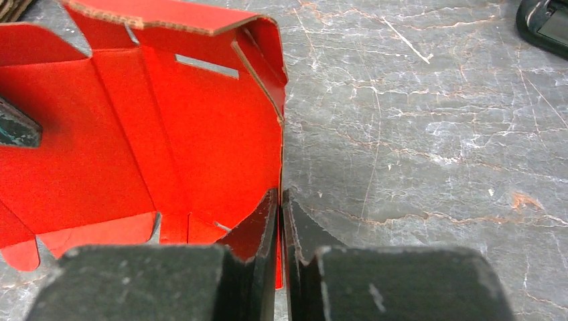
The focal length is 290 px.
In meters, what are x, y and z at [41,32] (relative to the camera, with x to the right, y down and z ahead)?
(-0.101, -0.054, 0.120)

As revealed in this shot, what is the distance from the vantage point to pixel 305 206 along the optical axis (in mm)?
214

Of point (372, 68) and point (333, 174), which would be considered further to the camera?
point (372, 68)

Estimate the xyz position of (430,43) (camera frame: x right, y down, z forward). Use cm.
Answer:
(13.7, -11.0, 26.5)

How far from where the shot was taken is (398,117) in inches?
9.35

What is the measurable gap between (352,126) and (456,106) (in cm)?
8.8

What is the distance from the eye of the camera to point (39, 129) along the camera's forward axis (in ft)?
0.457

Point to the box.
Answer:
[167, 134]

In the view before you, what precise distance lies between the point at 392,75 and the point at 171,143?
0.194 m

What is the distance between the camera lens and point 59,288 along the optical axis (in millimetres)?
31

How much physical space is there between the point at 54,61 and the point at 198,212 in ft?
0.405

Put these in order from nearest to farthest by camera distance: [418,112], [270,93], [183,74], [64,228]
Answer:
1. [270,93]
2. [183,74]
3. [64,228]
4. [418,112]

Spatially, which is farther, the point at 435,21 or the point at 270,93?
the point at 435,21

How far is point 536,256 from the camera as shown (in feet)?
0.620

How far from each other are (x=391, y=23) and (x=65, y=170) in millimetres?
294

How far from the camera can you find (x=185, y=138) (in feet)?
0.544

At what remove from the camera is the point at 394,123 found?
0.773 ft

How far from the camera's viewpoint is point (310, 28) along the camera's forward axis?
0.284 m
